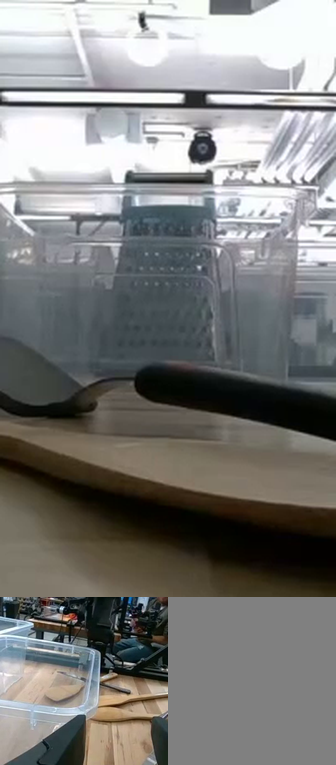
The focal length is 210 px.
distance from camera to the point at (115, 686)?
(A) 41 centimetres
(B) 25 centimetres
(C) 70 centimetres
(C)
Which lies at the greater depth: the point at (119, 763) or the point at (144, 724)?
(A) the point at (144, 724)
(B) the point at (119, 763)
(A)
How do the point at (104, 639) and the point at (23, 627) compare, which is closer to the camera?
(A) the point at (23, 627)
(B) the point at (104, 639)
(A)
